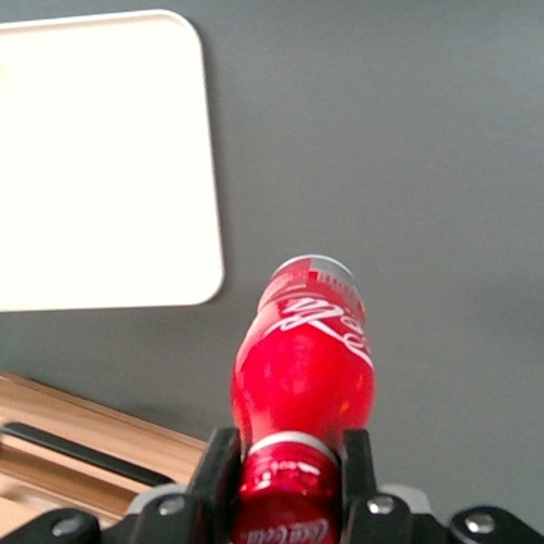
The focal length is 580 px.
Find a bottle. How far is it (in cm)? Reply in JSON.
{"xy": [303, 375], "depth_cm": 17.8}
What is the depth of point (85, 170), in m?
0.543
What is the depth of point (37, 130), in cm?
54.0
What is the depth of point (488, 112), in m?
0.510
